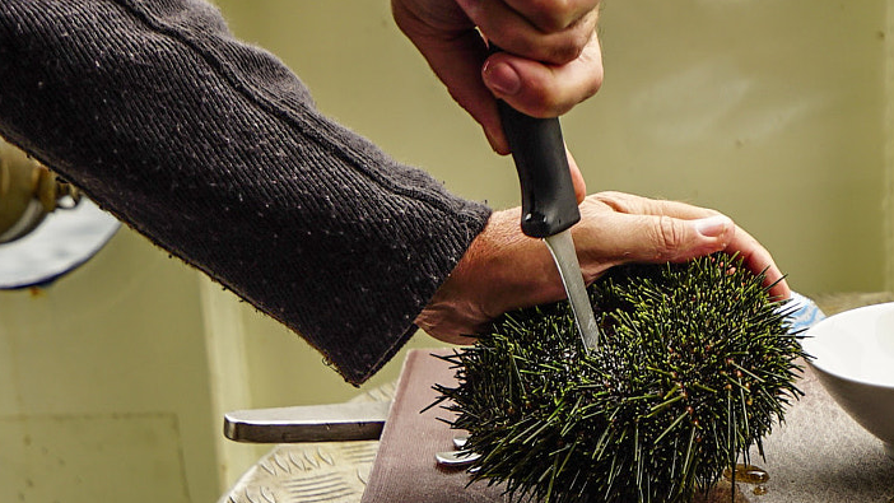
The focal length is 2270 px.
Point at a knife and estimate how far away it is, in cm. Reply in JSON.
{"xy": [550, 205], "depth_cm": 98.6}
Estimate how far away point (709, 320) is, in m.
0.97
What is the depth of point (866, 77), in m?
1.63
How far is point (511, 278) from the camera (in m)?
1.03
